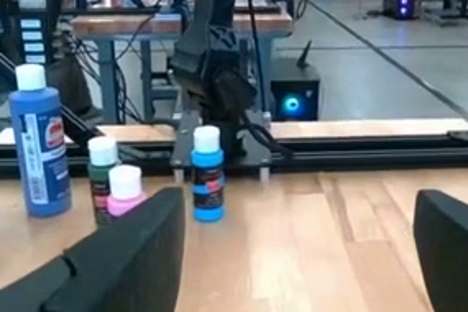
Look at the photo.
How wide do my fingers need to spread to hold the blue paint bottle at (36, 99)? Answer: Maybe 4.7 centimeters.
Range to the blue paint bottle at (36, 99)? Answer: 54.4 centimeters, roughly.
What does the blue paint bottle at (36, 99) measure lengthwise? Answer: 16.5 centimeters.
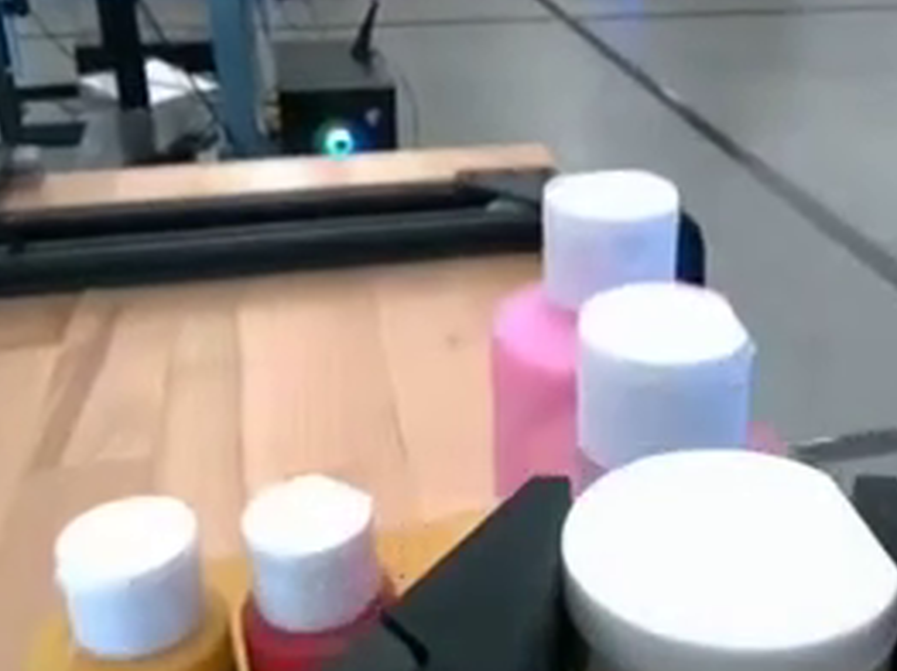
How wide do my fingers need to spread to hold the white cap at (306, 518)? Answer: Maybe 2.4 centimeters.
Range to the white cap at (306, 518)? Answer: 23.1 centimeters, roughly.
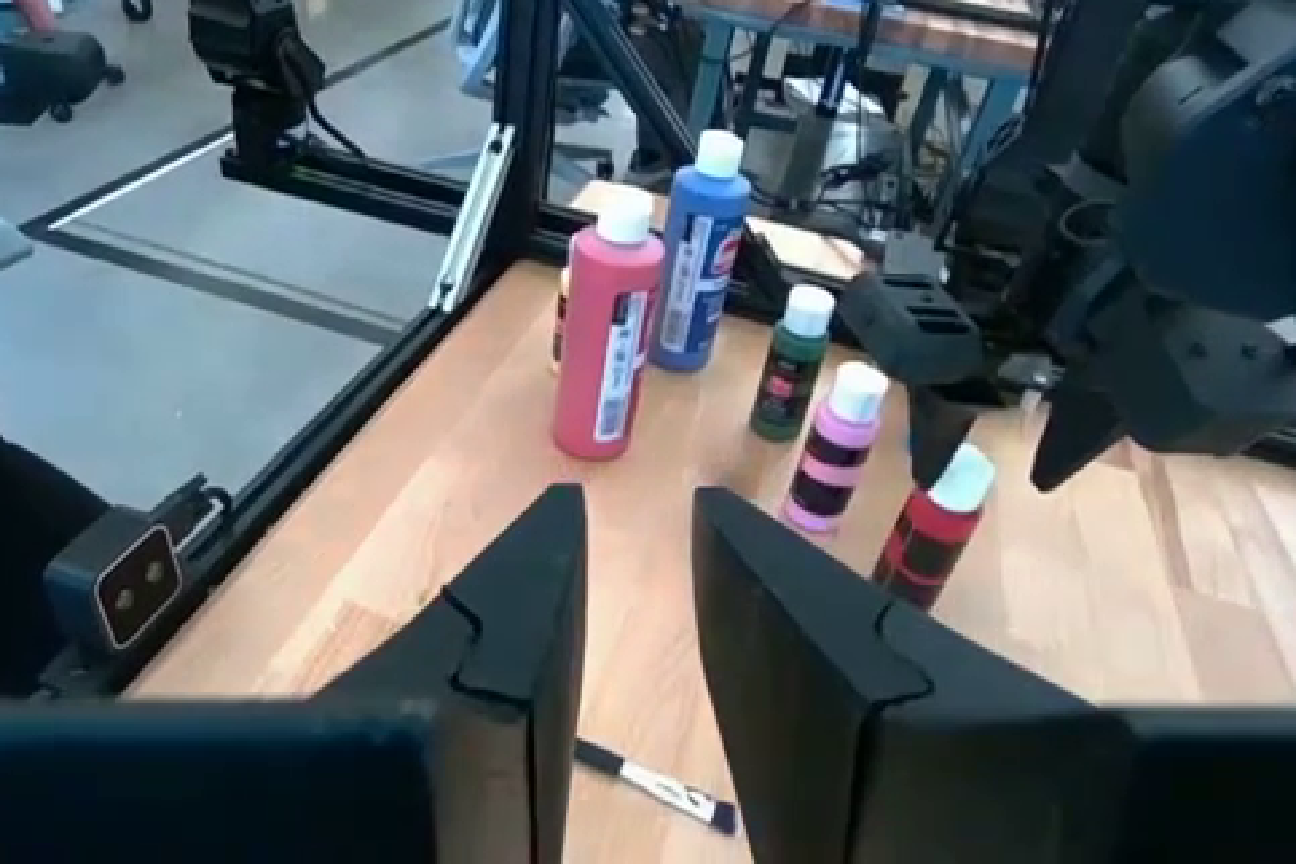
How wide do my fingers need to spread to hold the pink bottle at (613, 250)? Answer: Maybe 4.7 centimeters.
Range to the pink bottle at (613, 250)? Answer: 45.8 centimeters, roughly.
